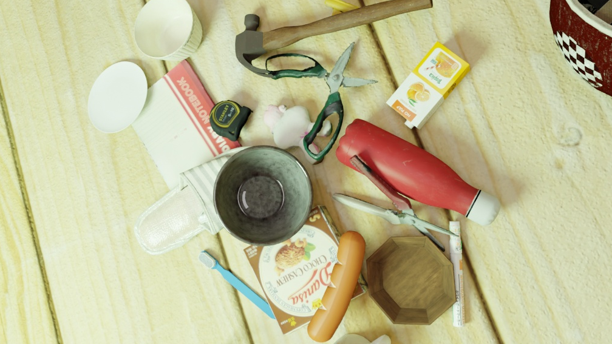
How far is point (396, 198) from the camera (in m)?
0.804
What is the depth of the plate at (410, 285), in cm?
80.5
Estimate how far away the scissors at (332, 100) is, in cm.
87.1
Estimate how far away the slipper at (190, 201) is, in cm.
90.8
